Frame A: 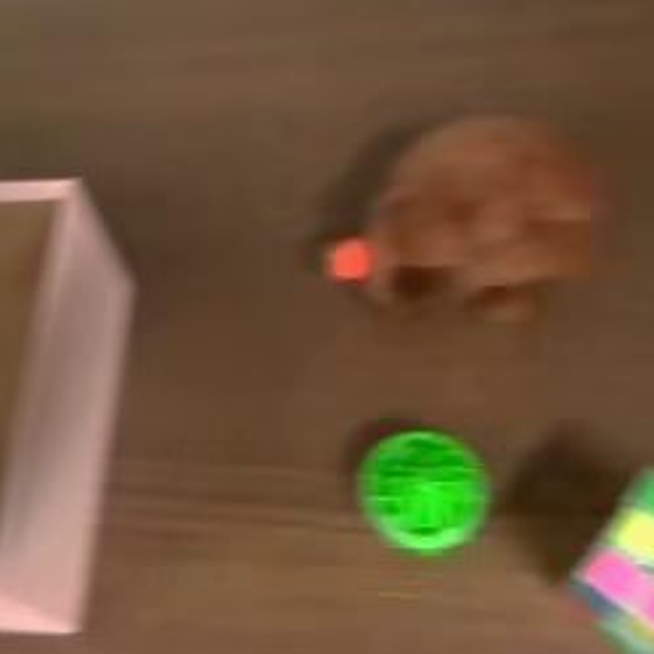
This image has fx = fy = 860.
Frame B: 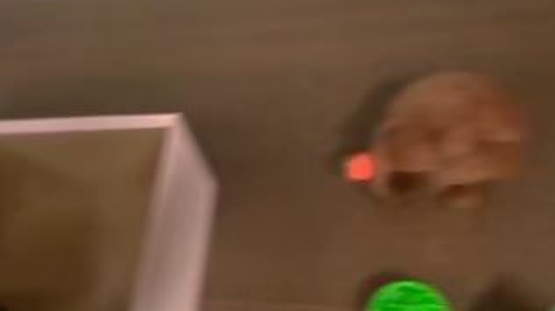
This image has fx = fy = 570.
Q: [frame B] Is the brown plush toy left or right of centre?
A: right
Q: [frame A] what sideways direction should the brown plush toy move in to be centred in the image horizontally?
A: left
